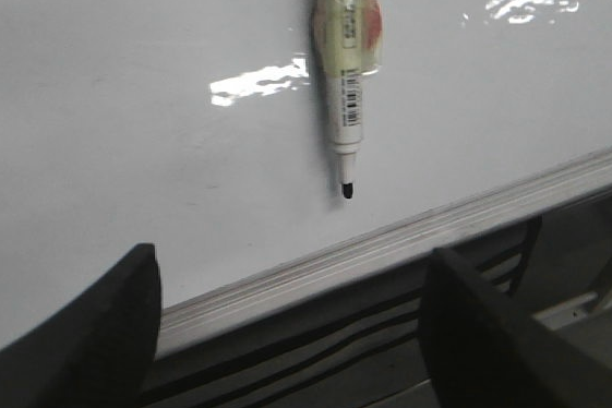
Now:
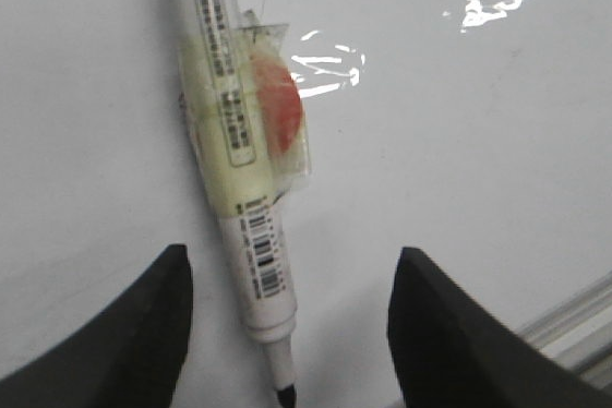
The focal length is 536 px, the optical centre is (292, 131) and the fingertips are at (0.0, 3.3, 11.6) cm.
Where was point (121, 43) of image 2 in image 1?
out of view
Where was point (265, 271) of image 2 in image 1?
[351, 110]
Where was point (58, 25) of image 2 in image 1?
out of view
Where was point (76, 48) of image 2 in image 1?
out of view
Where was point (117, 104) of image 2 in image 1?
[273, 9]
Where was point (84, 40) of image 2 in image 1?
out of view
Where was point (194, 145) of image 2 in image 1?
[318, 38]
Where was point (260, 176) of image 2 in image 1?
[357, 56]
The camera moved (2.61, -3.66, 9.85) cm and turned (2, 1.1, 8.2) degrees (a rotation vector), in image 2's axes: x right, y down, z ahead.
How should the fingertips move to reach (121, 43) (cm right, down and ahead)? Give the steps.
In image 1: out of view, so can't triangulate
Estimated depth ≈ 13.8 cm
Right of the camera = (x - centre x) · depth / focal length = (121 - 292) · 13.8 / 536 = -4.4 cm
Down from the camera = (y - centre y) · depth / focal length = (43 - 131) · 13.8 / 536 = -2.3 cm
Offset = (right, down, depth) - fingertips = (-4.4, -2.3, 13.8) - (0.0, 3.3, 11.6) = (-4.4, -5.6, 2.2) cm
If I closed now, would that point be between the fingertips? no
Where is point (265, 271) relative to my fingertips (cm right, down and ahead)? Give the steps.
In image 1: (351, 110)
Lens distortion: small
Without the rotation = (351, 110) rotated by (-2, -1.1, -8.2) degrees = (338, 121)
Shift in y = 121 - 271 = -150 px
Pixels from centre = 121 - 131 = -10 px
Depth = (focal length · move down - pixels from centre · move ahead) / shift = (536 · (-3.66) - (-10) · 9.85) / (-150) = (-1961.76 - (-98.5)) / (-150) = -1863.26 / (-150) = 12.4 cm
Right of the camera = (x - centre x) · depth / focal length = (265 - 292) · 12.4 / 536 = -0.6 cm
Down from the camera = (y - centre y) · depth / focal length = (271 - 131) · 12.4 / 536 = 3.2 cm
Offset = (right, down, depth) - fingertips = (-0.6, 3.2, 12.4) - (0.0, 3.3, 11.6) = (-0.6, -0.1, 0.8) cm
If I closed now, would that point be between the fingertips? maybe
